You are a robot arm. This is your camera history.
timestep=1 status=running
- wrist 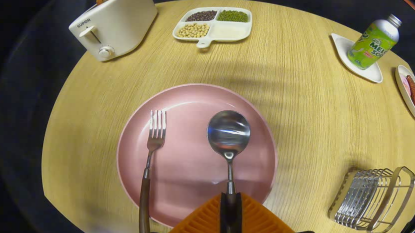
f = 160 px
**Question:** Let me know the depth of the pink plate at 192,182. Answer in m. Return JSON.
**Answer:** {"estimate_m": 0.195}

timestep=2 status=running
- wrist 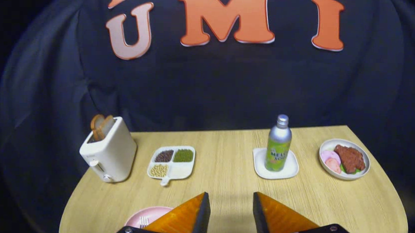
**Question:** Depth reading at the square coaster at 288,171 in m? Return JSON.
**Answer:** {"estimate_m": 0.410}

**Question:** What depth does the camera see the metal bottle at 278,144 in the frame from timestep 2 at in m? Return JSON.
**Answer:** {"estimate_m": 0.362}

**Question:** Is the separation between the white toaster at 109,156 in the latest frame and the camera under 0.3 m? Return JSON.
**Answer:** {"estimate": false}

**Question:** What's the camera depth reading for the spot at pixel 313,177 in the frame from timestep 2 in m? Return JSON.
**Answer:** {"estimate_m": 0.365}

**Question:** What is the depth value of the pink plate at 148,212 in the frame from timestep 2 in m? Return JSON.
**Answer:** {"estimate_m": 0.329}

